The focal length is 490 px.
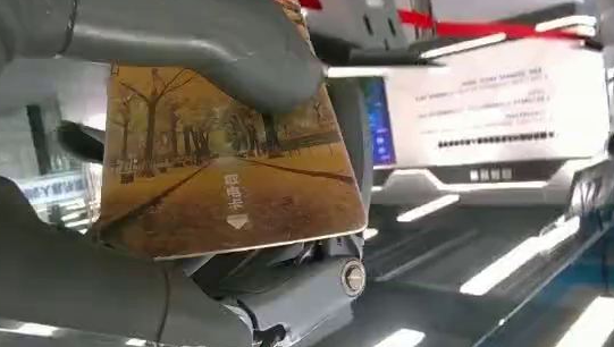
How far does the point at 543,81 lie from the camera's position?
6.769 m

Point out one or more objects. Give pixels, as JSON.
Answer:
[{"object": "card", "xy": [225, 169]}]

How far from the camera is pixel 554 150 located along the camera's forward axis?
22.328ft

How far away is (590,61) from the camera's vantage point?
20.849ft

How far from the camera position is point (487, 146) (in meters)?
7.449
